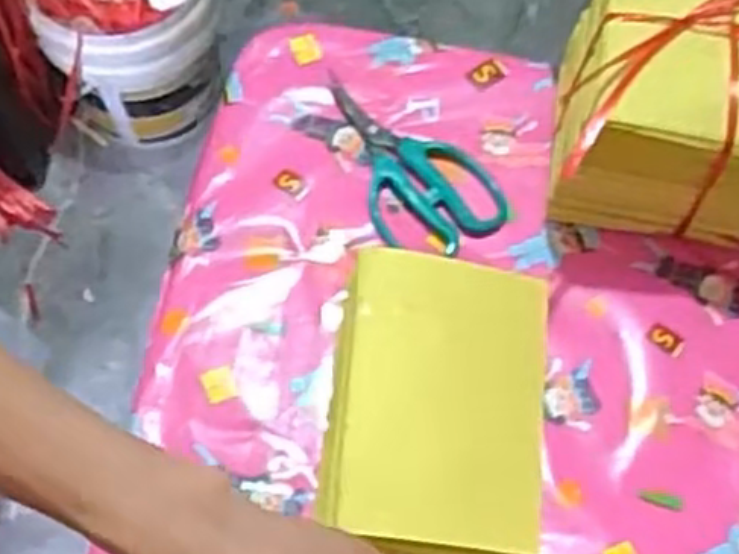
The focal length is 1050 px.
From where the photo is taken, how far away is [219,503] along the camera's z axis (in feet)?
1.386

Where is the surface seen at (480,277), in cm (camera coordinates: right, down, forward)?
(6.1, 0.0, 57.5)

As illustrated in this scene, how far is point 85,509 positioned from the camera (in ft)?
1.305

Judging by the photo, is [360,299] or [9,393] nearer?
[9,393]

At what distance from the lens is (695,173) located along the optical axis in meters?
0.592

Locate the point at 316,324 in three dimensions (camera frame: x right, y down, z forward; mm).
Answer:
(-33, 29, 646)

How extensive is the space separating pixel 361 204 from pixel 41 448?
32.7 centimetres

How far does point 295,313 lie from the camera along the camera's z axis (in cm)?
64.7

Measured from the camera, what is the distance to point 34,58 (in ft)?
4.558

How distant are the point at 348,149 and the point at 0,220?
95.5 cm

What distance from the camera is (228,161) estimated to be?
0.686m

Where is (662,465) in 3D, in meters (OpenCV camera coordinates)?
(0.174, 0.111, 0.611)

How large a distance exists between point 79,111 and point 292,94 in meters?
0.884

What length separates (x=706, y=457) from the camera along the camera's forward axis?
61.5 centimetres

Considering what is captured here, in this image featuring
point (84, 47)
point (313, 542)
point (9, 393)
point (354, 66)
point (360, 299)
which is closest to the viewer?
point (9, 393)

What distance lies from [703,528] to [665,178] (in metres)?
0.204

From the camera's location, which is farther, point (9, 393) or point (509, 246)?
point (509, 246)

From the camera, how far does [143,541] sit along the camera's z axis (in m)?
0.406

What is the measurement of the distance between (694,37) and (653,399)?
212 mm

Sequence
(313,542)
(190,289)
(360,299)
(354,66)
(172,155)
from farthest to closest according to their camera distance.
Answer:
(172,155) → (354,66) → (190,289) → (360,299) → (313,542)

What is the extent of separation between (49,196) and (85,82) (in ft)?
0.657

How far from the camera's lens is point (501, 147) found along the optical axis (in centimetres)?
69.3

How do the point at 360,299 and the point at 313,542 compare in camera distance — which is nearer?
the point at 313,542
